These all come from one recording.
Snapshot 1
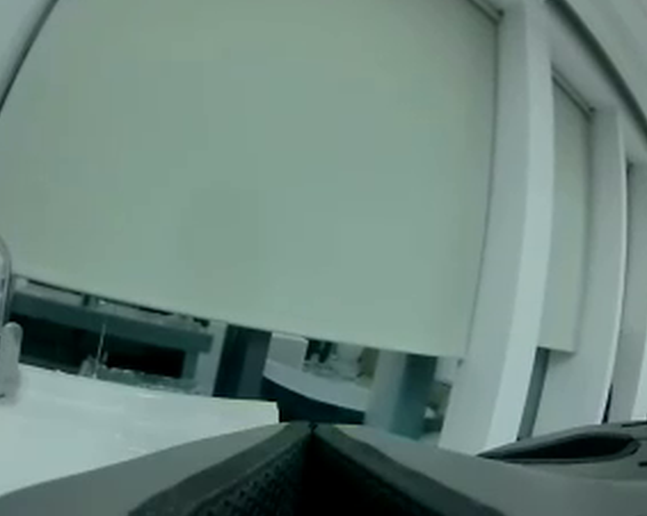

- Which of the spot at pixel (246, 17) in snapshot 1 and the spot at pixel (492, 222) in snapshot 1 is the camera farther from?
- the spot at pixel (492, 222) in snapshot 1
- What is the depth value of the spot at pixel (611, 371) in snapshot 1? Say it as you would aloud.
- sixty-one inches
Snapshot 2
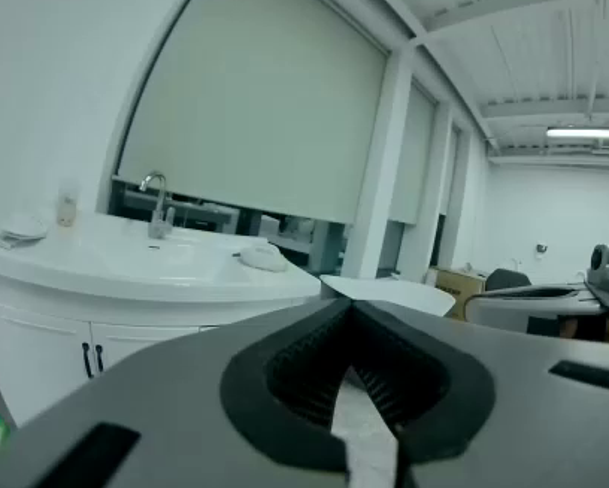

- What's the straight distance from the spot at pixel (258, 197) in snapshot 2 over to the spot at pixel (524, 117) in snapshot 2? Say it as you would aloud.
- one hundred thirty-one inches
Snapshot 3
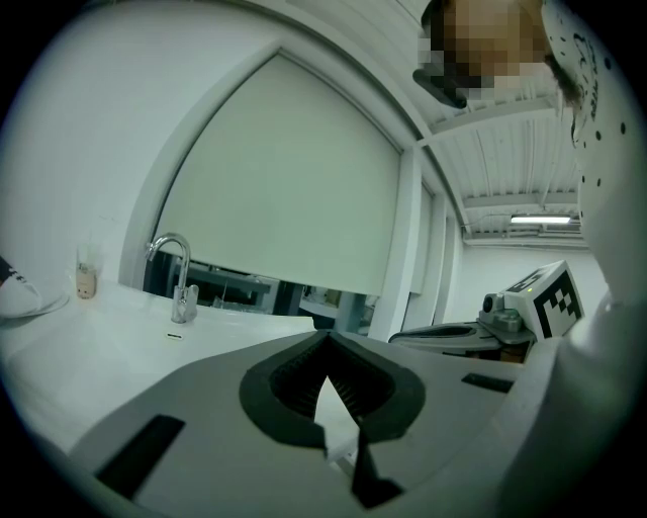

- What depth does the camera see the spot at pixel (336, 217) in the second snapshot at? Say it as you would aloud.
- sixty-five inches
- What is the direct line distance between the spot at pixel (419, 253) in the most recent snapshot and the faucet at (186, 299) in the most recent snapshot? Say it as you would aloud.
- eighty-four inches
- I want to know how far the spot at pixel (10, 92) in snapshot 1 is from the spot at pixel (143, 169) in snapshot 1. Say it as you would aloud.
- fifteen inches
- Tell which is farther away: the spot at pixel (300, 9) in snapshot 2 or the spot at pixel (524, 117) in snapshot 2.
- the spot at pixel (524, 117) in snapshot 2
